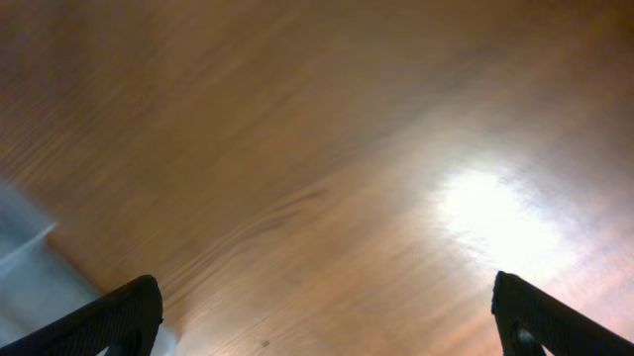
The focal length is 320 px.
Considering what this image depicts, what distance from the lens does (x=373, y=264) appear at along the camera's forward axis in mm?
326

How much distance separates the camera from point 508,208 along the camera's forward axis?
318mm

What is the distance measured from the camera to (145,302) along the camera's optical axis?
0.286ft

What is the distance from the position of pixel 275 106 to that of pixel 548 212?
0.951ft

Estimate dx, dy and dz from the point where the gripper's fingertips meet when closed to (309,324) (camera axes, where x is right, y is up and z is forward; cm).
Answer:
(-0.5, -12.3, 24.6)

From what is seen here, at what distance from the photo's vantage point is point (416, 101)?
28.7cm

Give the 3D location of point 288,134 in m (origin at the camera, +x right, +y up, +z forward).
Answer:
(-0.023, 0.038, 0.289)

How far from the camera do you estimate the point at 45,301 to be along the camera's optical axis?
12.40 inches

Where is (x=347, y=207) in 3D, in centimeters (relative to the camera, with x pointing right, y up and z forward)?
(3.2, -2.9, 30.9)

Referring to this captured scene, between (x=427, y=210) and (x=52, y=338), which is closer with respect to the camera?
(x=52, y=338)

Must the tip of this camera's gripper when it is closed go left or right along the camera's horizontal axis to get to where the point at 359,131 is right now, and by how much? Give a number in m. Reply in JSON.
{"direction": "right", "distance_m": 0.041}

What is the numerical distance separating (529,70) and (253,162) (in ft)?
0.86

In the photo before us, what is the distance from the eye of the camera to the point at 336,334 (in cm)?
34.5

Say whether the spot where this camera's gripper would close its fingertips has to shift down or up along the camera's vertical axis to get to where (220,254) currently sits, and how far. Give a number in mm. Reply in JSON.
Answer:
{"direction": "down", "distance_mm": 42}

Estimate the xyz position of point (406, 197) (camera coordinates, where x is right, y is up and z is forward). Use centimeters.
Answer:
(8.9, -2.0, 30.9)

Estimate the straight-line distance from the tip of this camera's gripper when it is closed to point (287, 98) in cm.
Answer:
21.4

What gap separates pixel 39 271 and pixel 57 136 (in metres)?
0.14

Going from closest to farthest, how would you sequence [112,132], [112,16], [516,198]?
[112,16] < [112,132] < [516,198]

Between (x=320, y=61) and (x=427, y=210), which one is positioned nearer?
(x=320, y=61)

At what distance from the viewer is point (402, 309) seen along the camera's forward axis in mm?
341

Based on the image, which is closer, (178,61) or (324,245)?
(178,61)

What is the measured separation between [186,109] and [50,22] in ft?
0.41

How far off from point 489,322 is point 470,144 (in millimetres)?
204

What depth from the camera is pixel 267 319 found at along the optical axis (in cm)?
33.6

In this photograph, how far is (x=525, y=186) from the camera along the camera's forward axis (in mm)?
313

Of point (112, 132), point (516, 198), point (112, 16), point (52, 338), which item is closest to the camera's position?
point (52, 338)

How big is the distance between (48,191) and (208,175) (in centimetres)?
14.8
